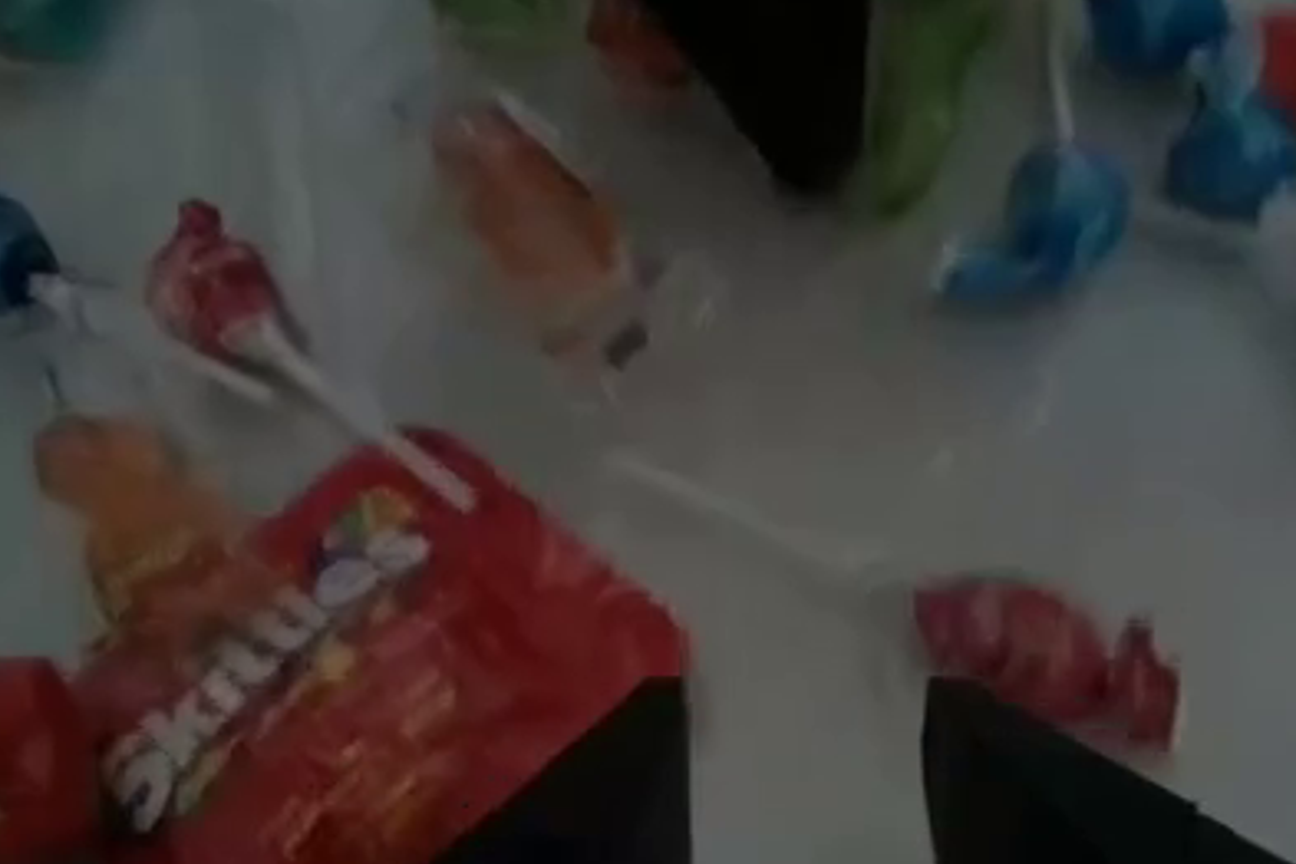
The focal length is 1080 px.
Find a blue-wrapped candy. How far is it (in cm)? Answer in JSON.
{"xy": [1070, 189], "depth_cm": 18.5}
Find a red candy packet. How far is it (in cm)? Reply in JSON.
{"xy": [314, 743], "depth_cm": 14.7}
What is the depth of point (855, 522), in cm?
17.6
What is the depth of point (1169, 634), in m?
0.167
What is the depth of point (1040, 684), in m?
0.150
